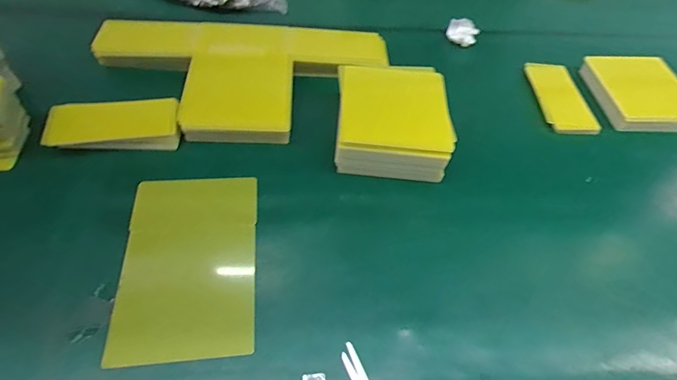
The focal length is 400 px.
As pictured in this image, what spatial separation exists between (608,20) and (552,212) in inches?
24.01

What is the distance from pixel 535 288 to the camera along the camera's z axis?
1.437 ft

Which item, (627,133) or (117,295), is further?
(627,133)

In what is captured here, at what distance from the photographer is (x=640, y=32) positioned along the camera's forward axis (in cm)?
84.0

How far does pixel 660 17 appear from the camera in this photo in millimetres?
855

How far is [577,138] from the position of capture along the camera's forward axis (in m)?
0.594

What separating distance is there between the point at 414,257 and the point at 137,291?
291mm

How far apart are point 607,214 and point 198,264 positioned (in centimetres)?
49.7

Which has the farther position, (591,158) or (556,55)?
(556,55)

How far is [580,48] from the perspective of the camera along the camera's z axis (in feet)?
2.397

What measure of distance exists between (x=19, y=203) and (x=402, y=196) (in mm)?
431

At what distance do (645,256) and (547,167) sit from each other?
0.155 metres

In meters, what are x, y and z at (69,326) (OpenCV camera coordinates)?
(-0.247, 0.126, 0.369)

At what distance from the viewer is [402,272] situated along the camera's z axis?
1.448 ft

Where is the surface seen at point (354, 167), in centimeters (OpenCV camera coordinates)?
(2.1, -2.9, 50.9)

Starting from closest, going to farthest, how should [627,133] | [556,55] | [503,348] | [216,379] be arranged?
1. [216,379]
2. [503,348]
3. [627,133]
4. [556,55]

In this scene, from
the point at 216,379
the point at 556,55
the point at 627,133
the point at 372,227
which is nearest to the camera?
the point at 216,379

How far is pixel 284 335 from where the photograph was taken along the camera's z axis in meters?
0.388

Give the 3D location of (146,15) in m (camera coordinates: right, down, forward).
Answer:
(-0.312, -0.283, 0.650)

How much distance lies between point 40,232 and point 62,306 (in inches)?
3.55

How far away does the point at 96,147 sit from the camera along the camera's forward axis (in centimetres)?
47.9

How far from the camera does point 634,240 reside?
489 millimetres

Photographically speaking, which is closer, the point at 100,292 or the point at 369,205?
the point at 100,292
